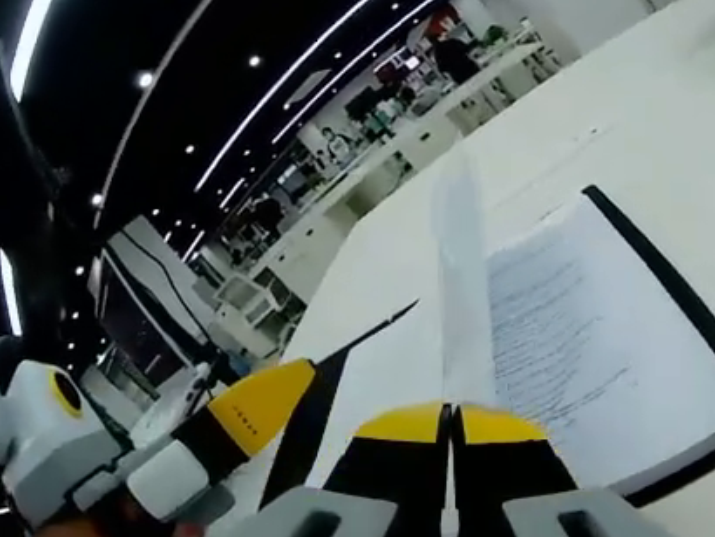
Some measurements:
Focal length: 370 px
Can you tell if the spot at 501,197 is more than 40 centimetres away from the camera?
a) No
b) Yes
b) Yes
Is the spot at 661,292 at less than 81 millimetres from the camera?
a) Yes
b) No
b) No
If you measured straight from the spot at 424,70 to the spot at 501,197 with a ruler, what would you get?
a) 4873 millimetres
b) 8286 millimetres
a) 4873 millimetres
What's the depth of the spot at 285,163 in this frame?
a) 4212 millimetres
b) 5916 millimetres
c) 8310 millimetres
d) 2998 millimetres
b) 5916 millimetres
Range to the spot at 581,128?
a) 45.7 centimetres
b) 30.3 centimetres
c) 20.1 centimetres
a) 45.7 centimetres
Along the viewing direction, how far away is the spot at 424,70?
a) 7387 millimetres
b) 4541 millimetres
b) 4541 millimetres
